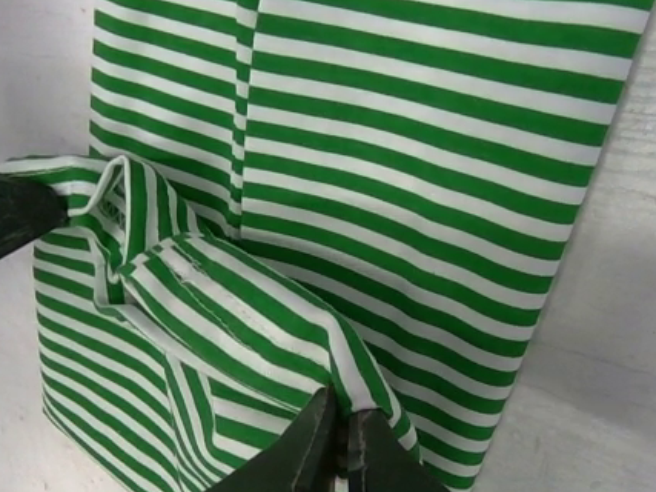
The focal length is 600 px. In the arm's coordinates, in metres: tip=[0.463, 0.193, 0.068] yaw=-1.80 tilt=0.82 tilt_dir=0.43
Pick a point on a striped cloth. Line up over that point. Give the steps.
Striped cloth: pixel (361, 139)
Going straight down, the gripper lands at: (422, 362)
Error right in the picture ≈ -0.020 m
Error up in the picture ≈ 0.064 m
Picture right, in the arm's axes = (cos(yaw), sin(yaw)) = (cos(-1.80), sin(-1.80)) = (-0.227, -0.974)
Picture up, in the arm's axes = (-sin(yaw), cos(yaw)) = (0.974, -0.227)
Move = error right · picture right + error up · picture up = -0.020 · (-0.227, -0.974) + 0.064 · (0.974, -0.227) = (0.067, 0.005) m
Goal = tip + move = (0.463, 0.193) + (0.067, 0.005) = (0.530, 0.198) m
Length of the move = √(0.067² + 0.005²) = 0.067 m
Lined up to begin with (within 0.02 m)? 0.067 ≥ 0.02, so no
